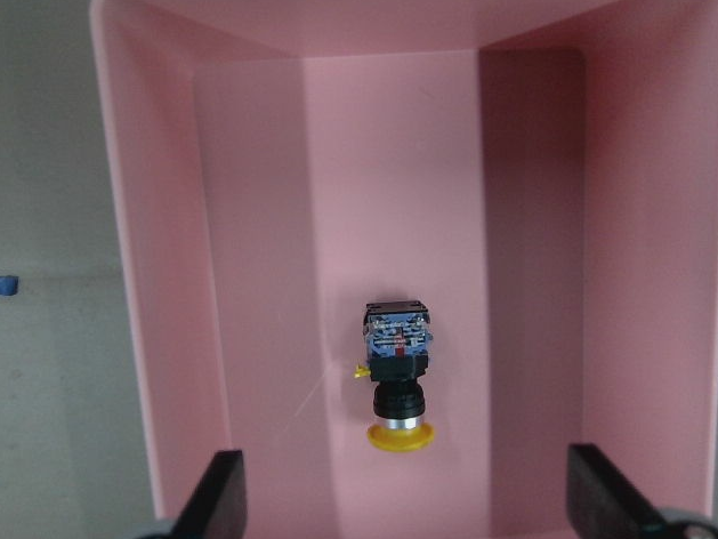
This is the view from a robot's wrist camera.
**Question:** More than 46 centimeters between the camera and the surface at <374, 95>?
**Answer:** No

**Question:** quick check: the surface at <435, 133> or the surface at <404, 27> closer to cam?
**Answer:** surface at <404, 27>

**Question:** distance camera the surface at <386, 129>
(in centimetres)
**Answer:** 29.3

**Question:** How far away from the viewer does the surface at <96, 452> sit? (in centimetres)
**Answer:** 31.3

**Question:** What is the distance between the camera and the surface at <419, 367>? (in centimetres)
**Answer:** 28.2

